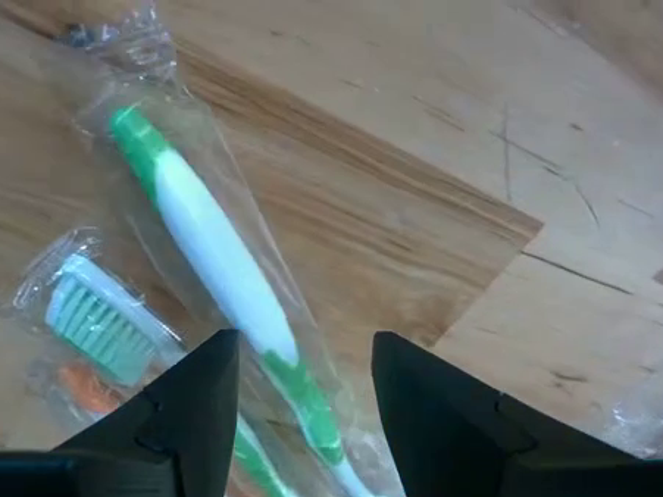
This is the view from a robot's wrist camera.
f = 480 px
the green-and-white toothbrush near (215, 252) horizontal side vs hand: Left.
